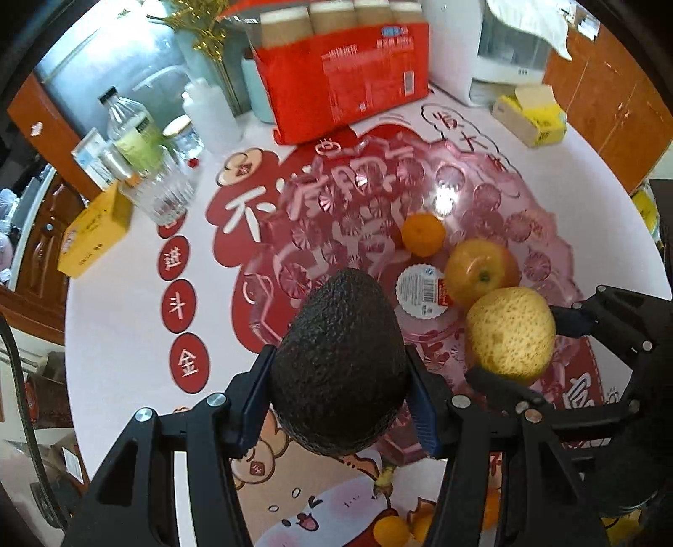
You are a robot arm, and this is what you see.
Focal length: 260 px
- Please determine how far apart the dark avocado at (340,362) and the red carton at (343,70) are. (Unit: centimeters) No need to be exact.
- About 33 centimeters, straight-line.
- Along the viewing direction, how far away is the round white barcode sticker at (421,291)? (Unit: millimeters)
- About 229 millimeters from the camera.
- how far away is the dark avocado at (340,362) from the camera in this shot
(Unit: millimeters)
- Approximately 83 millimeters.
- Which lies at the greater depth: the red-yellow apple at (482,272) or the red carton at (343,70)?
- I think the red carton.
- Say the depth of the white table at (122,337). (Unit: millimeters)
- It's roughly 247 millimeters from the lens.
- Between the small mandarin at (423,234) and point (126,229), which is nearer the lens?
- It's the small mandarin at (423,234).
